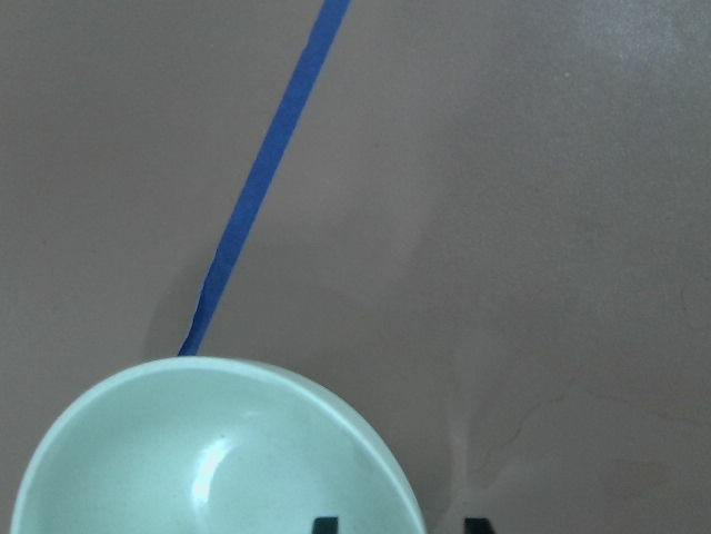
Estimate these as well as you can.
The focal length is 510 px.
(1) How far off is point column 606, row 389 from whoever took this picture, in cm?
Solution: 18
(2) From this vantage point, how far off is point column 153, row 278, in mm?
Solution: 216
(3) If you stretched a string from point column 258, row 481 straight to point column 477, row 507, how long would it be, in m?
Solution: 0.08
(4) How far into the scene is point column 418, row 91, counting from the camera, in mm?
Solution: 191
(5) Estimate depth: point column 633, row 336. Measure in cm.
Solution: 18
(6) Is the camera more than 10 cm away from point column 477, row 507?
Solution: Yes.
